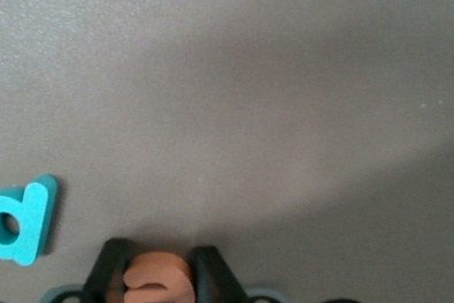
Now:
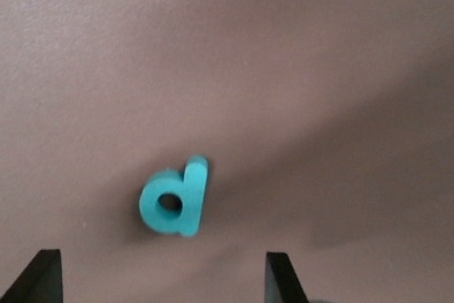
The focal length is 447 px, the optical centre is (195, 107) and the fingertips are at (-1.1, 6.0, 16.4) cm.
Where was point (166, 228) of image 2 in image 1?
out of view
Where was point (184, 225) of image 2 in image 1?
[20, 252]
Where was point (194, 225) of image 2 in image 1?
[31, 254]
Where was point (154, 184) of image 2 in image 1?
out of view
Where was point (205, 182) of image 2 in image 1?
[46, 206]
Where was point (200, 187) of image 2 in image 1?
[40, 211]
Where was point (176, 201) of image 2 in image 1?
[16, 223]
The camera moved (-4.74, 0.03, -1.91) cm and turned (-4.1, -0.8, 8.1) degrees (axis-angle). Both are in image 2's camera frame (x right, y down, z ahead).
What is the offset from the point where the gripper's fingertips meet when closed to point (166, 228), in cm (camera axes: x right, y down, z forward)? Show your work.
Same point in image 1: out of view, so can't triangulate
Depth ≈ 17.7 cm
Right of the camera = (x - centre x) · depth / focal length = (166 - 195) · 17.7 / 447 = -1.1 cm
Down from the camera = (y - centre y) · depth / focal length = (228 - 107) · 17.7 / 447 = 4.8 cm
From the fingertips = (right, down, depth) - fingertips = (-1.1, 4.8, 17.7) - (-1.1, 6.0, 16.4) = (0.0, -1.2, 1.3) cm
Would the fingertips close on that exact spot? maybe
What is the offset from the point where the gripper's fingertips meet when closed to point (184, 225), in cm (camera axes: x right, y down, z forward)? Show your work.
Same point in image 1: (20, 252)
Lens distortion: small
Corrected for the turn = (20, 252) rotated by (4.1, 0.8, -8.1) degrees = (50, 239)
Parallax in x = 50 - 184 = -134 px
Pixels from centre = 50 - 195 = -145 px
Depth = (focal length · move right - pixels from centre · move ahead) / parallax = (447 · (-4.74) - (-145) · (-1.91)) / (-134) = (-2118.78 - 276.95) / (-134) = -2395.73 / (-134) = 17.9 cm
Right of the camera = (x - centre x) · depth / focal length = (184 - 195) · 17.9 / 447 = -0.4 cm
Down from the camera = (y - centre y) · depth / focal length = (225 - 107) · 17.9 / 447 = 4.7 cm
From the fingertips = (right, down, depth) - fingertips = (-0.4, 4.7, 17.9) - (-1.1, 6.0, 16.4) = (0.7, -1.3, 1.5) cm
Would the fingertips close on that exact spot? no
